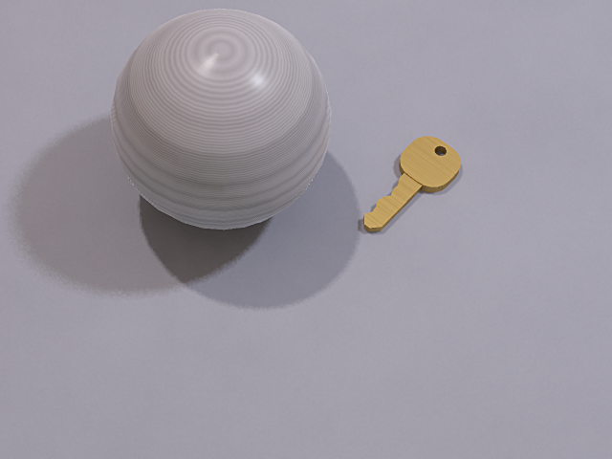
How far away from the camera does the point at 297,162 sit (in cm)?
36.4

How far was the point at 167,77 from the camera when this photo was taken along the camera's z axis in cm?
35.4

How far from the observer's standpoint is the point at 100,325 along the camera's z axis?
38.3 cm

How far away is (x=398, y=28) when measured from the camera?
0.449m

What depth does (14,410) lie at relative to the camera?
0.368m

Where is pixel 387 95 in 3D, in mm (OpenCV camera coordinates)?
(28, -46, 434)

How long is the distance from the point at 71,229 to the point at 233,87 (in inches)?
3.25

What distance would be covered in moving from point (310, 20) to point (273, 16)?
0.044 feet

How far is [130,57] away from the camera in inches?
14.66

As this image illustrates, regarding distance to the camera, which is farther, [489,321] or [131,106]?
[489,321]

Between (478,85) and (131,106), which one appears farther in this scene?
(478,85)

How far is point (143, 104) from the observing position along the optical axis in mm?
357

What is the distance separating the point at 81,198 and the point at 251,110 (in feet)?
0.268

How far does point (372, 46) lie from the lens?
0.444 metres

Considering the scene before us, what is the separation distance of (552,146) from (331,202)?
7.9 cm

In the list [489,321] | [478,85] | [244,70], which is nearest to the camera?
[244,70]

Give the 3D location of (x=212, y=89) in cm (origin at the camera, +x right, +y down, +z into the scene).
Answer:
(-2.6, -3.9, 35.1)

